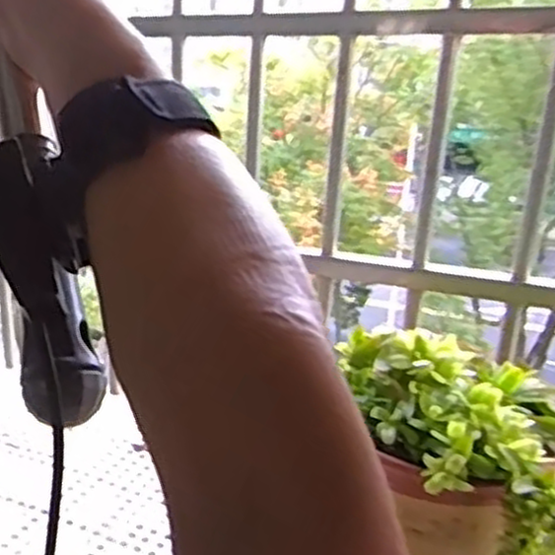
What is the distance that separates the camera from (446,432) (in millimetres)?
777

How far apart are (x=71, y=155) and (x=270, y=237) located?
84 mm

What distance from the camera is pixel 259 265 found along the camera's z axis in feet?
0.77

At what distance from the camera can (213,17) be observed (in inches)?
41.66

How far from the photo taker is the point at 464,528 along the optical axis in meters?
0.81

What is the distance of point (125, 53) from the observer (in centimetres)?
29.0

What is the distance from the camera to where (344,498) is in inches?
7.89

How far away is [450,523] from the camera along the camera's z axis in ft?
2.73

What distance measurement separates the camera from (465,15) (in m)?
0.95

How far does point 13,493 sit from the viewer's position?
97.0 centimetres

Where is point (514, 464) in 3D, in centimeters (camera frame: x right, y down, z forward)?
(21.2, 17.8, 74.4)

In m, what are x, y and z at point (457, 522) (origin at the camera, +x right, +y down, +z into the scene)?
(0.182, 0.261, 0.820)

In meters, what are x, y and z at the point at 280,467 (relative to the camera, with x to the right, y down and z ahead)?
(0.000, 0.053, 0.207)
